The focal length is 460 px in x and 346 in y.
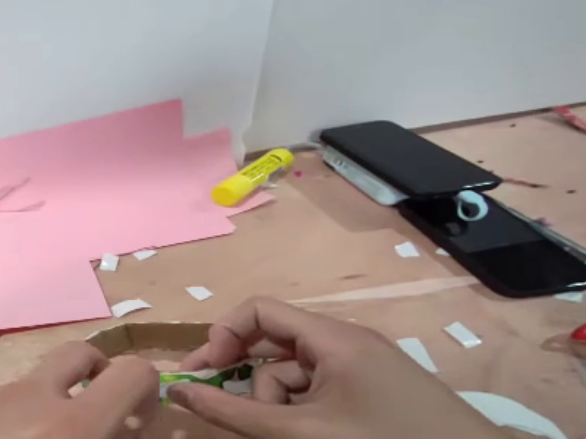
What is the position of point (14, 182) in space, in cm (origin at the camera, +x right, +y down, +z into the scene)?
(-25.2, -6.0, 40.5)

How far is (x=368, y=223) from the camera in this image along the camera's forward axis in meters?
0.52

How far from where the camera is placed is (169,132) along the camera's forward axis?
19.28 inches

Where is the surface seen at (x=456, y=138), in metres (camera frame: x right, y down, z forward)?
(0.159, -0.112, 0.690)

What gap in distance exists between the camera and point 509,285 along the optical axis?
472mm

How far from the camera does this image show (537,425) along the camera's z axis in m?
0.35

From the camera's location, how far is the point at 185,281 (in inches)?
15.53

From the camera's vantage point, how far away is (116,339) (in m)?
0.28

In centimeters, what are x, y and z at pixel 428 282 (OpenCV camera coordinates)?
(9.9, 7.0, 45.8)

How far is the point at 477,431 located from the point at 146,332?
0.18 m

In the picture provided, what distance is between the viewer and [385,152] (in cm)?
54.6

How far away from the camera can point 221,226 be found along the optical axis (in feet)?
1.56

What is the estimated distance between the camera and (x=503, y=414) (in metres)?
0.35
